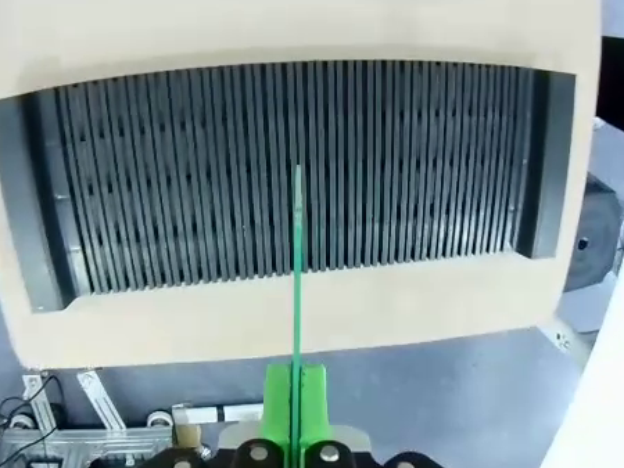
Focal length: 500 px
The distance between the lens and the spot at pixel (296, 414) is 12.3 cm.
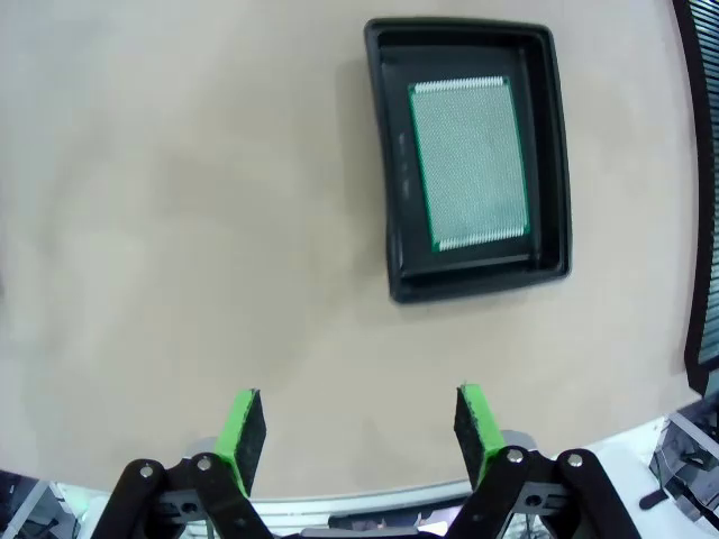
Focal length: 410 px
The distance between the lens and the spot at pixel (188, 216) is 27.5 cm.
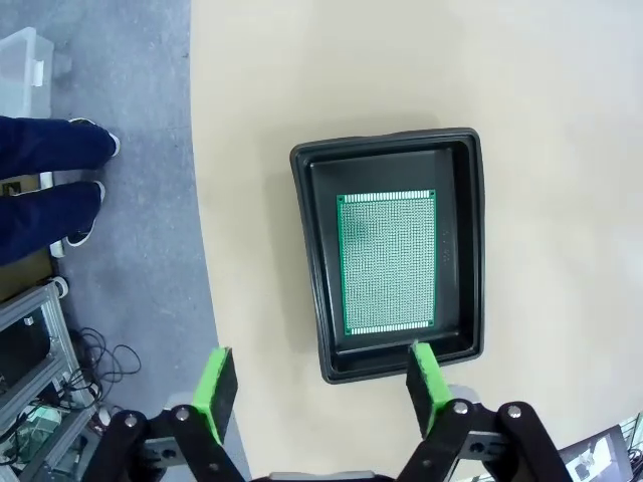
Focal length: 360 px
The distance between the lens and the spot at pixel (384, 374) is 28.8 cm.
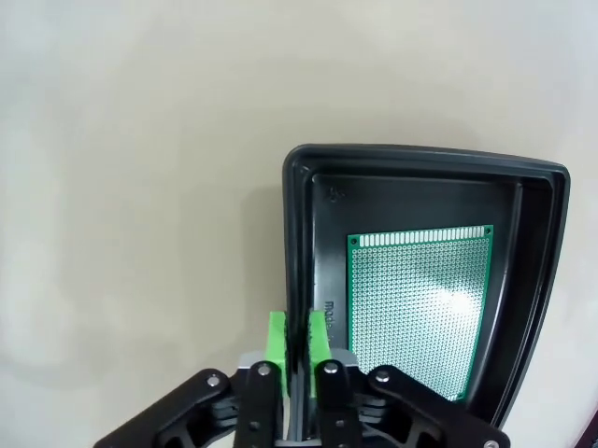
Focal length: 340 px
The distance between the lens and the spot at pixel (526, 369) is 15.2 cm.
